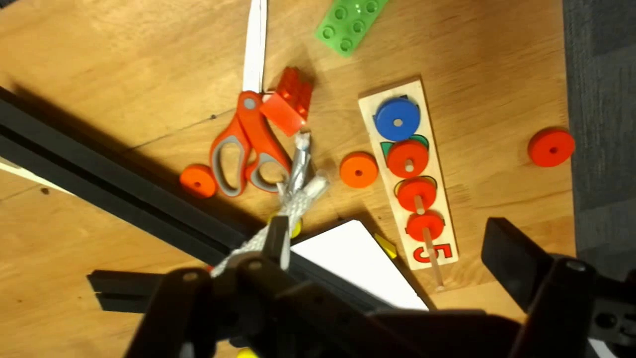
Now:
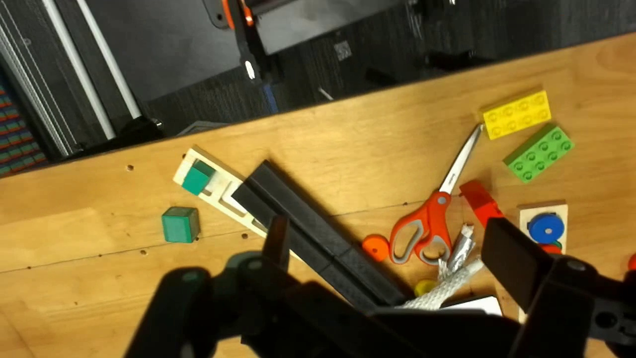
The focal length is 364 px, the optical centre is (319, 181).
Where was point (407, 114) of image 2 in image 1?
out of view
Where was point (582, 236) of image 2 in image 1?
[457, 124]
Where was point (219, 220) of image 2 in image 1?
[3, 176]
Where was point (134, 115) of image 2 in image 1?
hidden
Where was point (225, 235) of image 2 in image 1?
[23, 193]
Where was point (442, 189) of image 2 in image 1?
[245, 87]
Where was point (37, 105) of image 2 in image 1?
out of view
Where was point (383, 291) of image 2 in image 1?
[221, 235]
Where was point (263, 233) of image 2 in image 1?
[55, 185]
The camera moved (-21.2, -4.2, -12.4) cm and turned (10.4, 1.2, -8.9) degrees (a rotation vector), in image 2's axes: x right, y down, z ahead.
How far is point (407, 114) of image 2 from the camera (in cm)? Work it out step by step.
Same point in image 1: out of view, so can't triangulate
Depth by eye: about 42.6 cm
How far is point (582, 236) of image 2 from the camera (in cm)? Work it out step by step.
Same point in image 1: (457, 124)
Lens distortion: small
Corrected for the turn = (457, 124) rotated by (-10.4, -1.2, 8.9) degrees = (449, 212)
Parallax in x = 449 - 582 = -133 px
Pixels from centre = 449 - 319 = 130 px
Depth = (focal length * move right - pixels from centre * move ahead) / parallax = (364 * (-21.2) - 130 * (-12.4)) / (-133) = (-7716.8 - (-1612)) / (-133) = -6104.8 / (-133) = 45.9 cm
